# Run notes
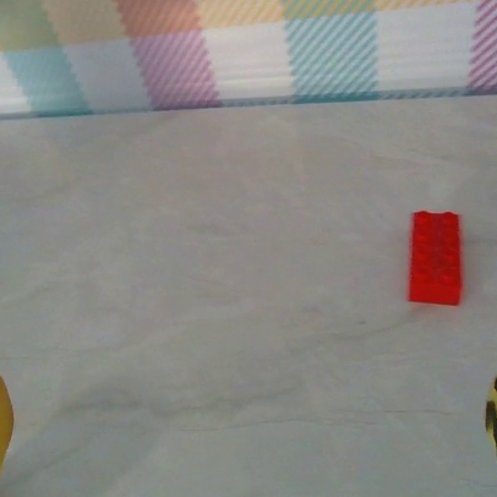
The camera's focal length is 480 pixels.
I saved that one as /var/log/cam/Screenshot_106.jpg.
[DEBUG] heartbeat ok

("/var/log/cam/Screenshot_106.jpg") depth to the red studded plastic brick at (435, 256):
30.7 cm.
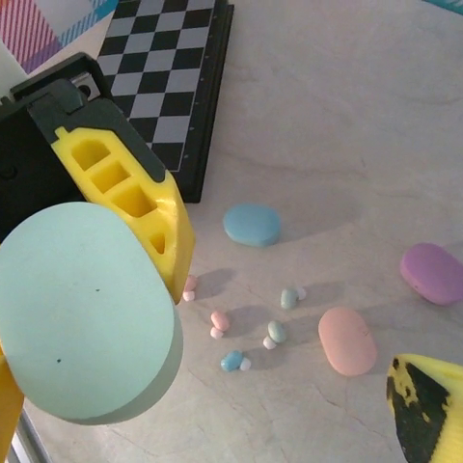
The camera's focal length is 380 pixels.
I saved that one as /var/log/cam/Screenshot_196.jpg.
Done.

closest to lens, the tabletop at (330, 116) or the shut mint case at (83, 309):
The shut mint case.
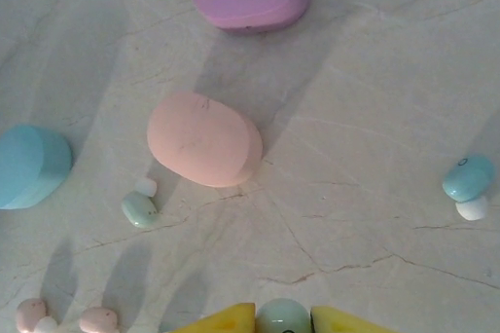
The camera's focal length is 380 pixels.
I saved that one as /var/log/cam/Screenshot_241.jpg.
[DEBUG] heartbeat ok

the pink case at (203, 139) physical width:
4.0 cm.
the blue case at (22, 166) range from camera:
22.2 cm.
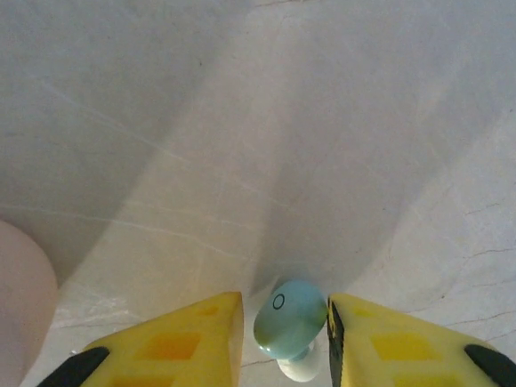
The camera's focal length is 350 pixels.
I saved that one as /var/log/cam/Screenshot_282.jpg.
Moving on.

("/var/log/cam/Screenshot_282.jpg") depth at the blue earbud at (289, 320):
8.7 cm.
